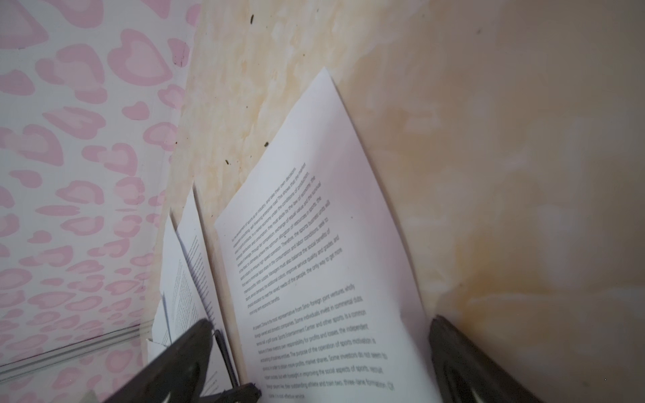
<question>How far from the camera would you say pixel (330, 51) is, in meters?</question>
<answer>0.138</answer>
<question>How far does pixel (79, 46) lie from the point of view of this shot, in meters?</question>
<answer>0.296</answer>
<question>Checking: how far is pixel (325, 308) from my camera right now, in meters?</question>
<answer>0.143</answer>
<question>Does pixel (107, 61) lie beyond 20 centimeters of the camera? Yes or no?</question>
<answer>Yes</answer>
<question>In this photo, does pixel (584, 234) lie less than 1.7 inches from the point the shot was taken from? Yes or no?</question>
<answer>No</answer>
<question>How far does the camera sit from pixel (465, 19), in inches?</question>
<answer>3.5</answer>
